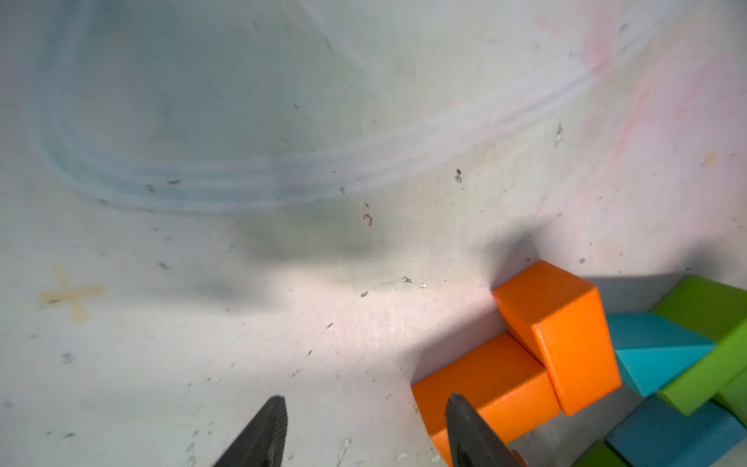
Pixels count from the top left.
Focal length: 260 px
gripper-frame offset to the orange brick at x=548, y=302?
right by 7.7 cm; up by 1.8 cm; forward by 2.6 cm

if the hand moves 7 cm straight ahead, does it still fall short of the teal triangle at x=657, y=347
no

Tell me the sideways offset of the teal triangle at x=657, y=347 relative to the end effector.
right by 13.7 cm

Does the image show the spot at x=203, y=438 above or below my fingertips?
below

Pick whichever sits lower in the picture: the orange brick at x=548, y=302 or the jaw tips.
the jaw tips

